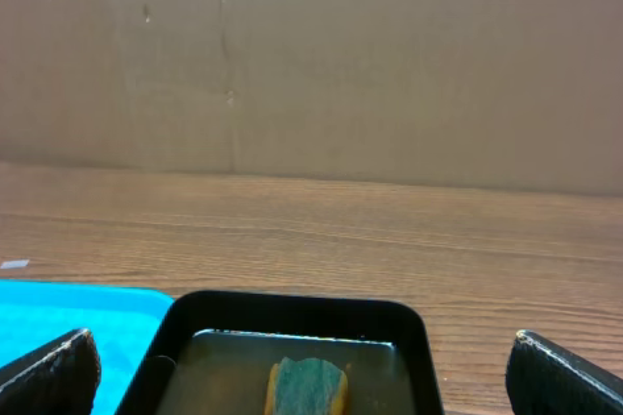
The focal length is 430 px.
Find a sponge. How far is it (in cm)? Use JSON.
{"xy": [307, 393], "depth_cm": 26.3}
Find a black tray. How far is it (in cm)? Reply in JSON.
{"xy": [293, 312], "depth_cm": 33.4}
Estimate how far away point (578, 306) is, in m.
0.385
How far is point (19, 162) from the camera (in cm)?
69.6
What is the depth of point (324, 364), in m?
0.284
